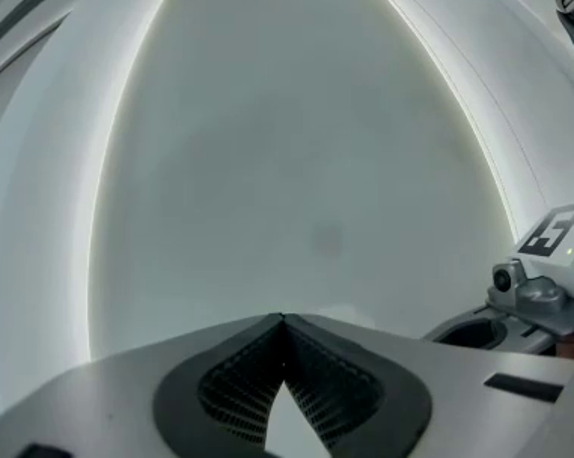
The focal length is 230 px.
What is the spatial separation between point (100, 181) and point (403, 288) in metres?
0.597

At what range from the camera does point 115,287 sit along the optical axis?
340mm

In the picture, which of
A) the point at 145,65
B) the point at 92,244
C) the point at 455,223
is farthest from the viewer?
the point at 145,65

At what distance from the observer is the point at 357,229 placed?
0.325 metres

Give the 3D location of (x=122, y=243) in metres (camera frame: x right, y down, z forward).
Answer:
(-0.294, 0.031, 0.356)

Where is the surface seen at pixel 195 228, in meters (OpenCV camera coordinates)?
(-0.147, 0.000, 0.349)

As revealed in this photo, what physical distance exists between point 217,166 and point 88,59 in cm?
45.4

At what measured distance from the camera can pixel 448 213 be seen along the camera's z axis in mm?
318

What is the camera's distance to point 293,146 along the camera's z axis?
36.3cm

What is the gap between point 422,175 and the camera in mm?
334

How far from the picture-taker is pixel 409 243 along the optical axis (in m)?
0.314

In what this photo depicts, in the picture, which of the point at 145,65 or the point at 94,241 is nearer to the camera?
the point at 94,241

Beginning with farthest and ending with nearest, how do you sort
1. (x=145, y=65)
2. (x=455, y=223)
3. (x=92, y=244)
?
(x=145, y=65) > (x=92, y=244) > (x=455, y=223)

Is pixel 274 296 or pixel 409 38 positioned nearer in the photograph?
pixel 274 296

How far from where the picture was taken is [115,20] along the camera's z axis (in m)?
0.388

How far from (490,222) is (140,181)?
24.67 inches

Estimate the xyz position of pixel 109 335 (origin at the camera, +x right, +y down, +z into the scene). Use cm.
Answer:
(-30.8, 19.4, 32.3)

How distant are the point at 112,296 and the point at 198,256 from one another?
0.187 m

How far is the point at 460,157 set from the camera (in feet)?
1.102

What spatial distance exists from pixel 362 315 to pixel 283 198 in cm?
20.4

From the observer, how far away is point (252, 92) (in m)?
0.398

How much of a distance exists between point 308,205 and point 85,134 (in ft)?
1.631

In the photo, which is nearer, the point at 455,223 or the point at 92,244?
the point at 455,223
